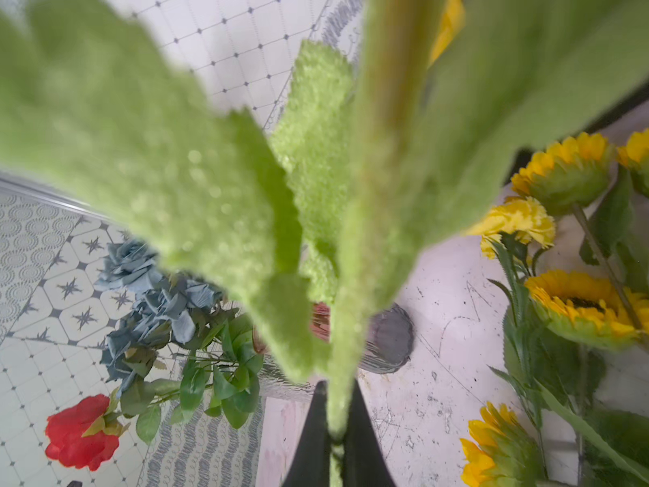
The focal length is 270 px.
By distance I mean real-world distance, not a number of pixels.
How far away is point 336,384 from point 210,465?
0.85 m

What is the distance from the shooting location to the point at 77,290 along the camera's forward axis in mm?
703

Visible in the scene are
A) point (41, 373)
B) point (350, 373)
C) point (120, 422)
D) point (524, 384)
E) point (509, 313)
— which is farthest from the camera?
point (41, 373)

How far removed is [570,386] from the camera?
22.6cm

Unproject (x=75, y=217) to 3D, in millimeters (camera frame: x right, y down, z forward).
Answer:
(-677, -67, 759)

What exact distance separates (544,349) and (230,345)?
14.27 inches

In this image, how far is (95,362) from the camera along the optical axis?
67.1 cm

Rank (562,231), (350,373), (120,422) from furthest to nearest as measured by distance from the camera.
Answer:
(120,422) > (562,231) > (350,373)

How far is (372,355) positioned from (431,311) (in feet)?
0.34

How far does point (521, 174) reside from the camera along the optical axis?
0.26 metres

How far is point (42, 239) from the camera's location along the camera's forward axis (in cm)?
70.5

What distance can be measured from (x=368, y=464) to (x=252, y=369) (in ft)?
1.18

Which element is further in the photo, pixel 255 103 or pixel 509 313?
pixel 255 103

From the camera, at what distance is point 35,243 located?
27.36 inches

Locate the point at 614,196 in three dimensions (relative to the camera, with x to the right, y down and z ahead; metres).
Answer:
(0.240, -0.036, 0.217)

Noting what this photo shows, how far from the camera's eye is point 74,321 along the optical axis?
680 mm

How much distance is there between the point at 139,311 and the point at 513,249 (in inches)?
18.23

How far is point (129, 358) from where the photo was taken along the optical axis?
36.4 cm

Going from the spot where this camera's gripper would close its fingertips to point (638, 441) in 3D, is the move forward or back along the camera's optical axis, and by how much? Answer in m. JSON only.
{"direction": "forward", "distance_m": 0.091}

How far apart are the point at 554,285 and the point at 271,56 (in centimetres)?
47.1

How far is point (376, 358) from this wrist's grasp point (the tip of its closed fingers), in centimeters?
31.0

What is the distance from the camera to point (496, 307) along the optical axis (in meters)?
0.32

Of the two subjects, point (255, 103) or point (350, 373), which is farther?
point (255, 103)

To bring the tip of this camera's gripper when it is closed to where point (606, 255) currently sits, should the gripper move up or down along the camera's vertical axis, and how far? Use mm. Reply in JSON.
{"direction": "up", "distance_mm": 40}

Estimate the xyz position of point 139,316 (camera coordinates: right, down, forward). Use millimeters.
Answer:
(-262, 96, 397)

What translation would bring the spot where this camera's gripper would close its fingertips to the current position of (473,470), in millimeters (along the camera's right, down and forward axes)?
(118, 123, 125)
